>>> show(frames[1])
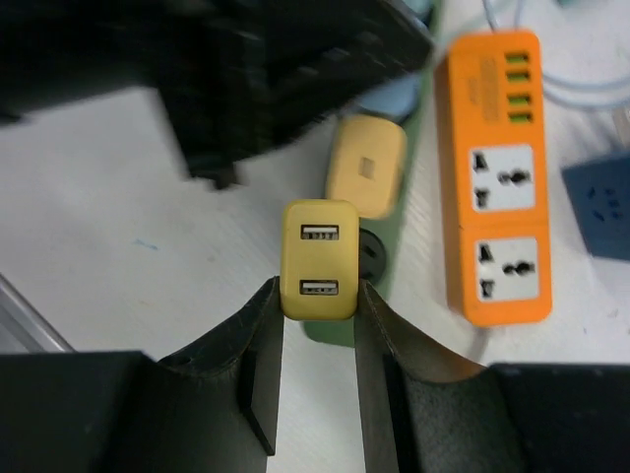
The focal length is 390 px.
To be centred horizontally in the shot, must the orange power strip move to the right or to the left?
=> Left
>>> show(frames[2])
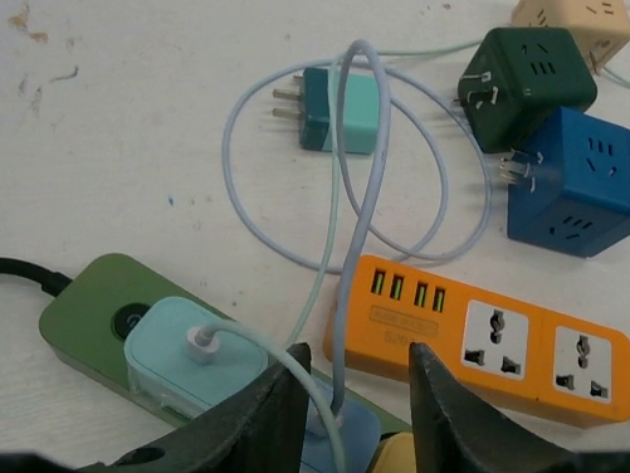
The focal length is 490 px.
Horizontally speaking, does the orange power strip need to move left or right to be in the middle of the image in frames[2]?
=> Left
